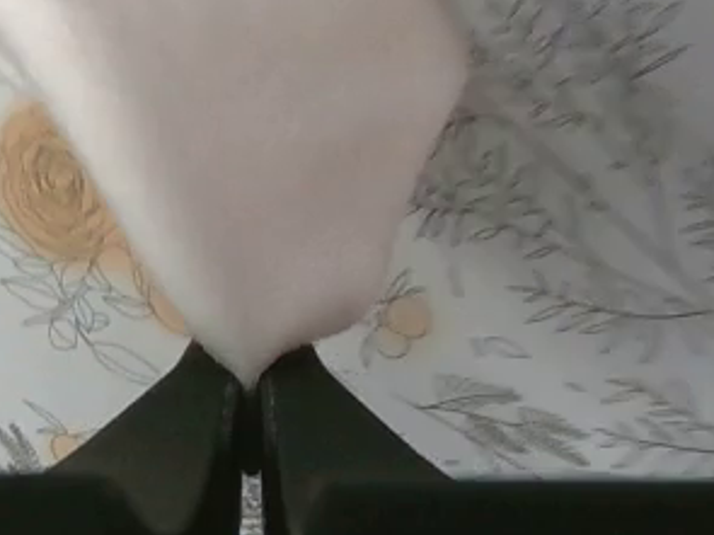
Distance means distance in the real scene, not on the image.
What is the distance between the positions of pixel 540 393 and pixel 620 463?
0.023m

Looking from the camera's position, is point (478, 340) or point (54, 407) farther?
point (54, 407)

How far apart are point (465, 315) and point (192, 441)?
13.0 cm

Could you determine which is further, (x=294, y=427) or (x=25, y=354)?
(x=25, y=354)

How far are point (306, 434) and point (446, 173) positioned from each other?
4.63 inches

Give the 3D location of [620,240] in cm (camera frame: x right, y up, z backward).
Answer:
(5.2, 0.6, -19.6)

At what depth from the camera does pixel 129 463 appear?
8.2 cm

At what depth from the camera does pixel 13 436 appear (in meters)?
0.261

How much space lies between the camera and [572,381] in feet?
0.689

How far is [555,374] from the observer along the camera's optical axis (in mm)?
211

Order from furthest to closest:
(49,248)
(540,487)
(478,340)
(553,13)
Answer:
(49,248) → (478,340) → (553,13) → (540,487)

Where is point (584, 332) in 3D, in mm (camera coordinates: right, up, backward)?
(47, -13, -205)

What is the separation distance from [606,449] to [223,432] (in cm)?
14.1

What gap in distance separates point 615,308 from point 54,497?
0.589 ft

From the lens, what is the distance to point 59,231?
232mm

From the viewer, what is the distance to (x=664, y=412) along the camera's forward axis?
8.17 inches

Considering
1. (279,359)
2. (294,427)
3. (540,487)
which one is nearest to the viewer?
(540,487)

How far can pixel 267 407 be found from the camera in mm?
99

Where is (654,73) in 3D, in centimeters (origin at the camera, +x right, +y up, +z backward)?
(5.6, 3.7, -18.2)

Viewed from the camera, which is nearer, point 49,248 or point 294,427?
point 294,427

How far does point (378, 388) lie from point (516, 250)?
1.86 inches

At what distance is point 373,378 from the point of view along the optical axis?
223 millimetres

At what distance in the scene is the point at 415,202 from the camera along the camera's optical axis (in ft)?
0.672
